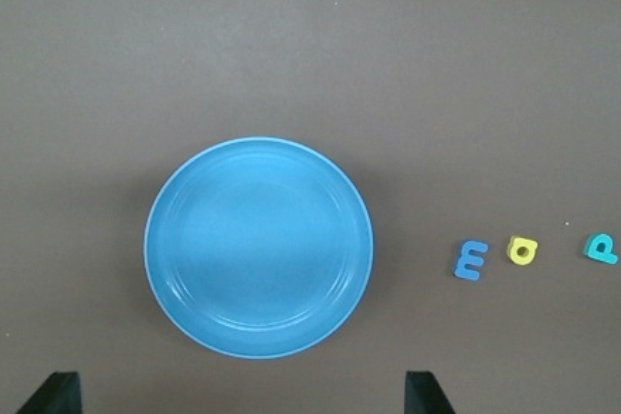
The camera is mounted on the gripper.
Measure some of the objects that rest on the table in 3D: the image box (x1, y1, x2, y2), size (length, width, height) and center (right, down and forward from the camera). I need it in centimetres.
- blue plate: [145, 138, 373, 359]; [19.4, 19.3, 2.0]; [-4.5, 3.7, 49.2] cm

